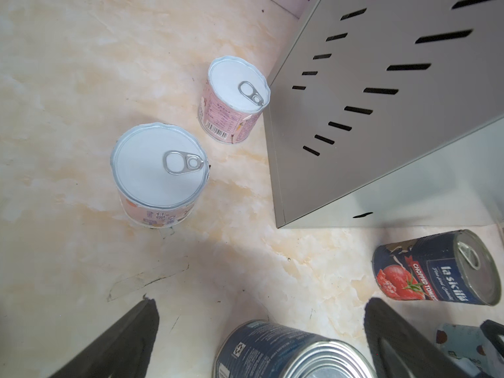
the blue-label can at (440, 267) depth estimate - 244 mm.
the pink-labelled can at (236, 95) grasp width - 65 mm.
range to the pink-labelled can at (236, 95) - 243 mm.
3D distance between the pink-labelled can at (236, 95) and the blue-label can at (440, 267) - 286 mm.
